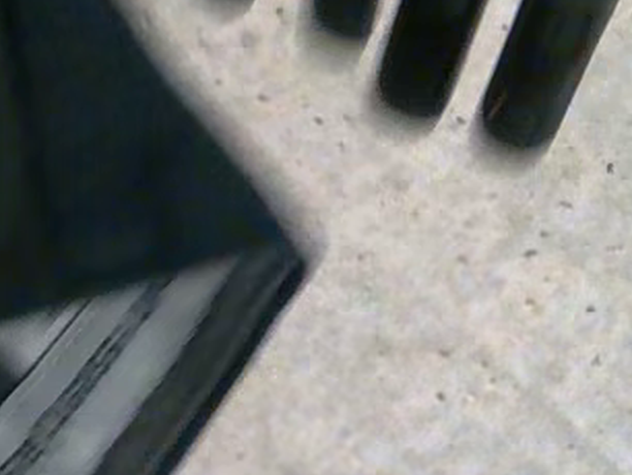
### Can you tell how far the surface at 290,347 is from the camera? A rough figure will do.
534 mm

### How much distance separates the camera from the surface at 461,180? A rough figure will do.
540 mm

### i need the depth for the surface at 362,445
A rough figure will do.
534 mm

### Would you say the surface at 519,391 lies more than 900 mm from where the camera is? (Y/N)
N

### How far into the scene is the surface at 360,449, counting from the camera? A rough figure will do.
534 mm

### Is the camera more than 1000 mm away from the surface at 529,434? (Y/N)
N

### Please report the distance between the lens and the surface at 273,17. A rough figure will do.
540 mm

